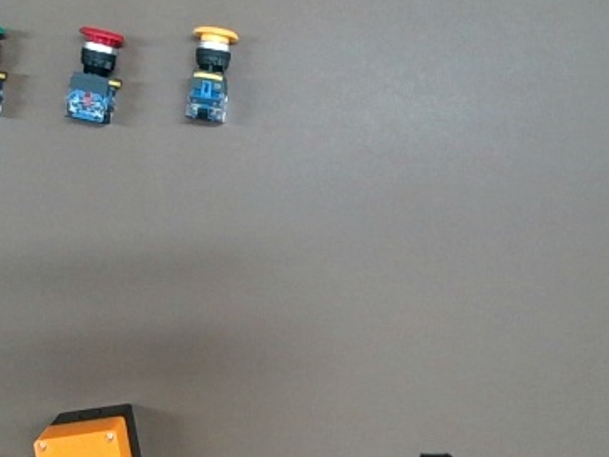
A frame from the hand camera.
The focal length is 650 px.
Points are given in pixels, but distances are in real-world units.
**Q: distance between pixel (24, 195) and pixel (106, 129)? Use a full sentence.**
The distance from pixel (24, 195) to pixel (106, 129) is 0.096 meters.

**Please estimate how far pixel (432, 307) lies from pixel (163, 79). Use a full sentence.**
In the real scene, pixel (432, 307) and pixel (163, 79) are separated by 0.319 meters, point to point.

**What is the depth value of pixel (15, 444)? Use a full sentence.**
As far as I can tell, pixel (15, 444) is 0.596 meters from the camera.

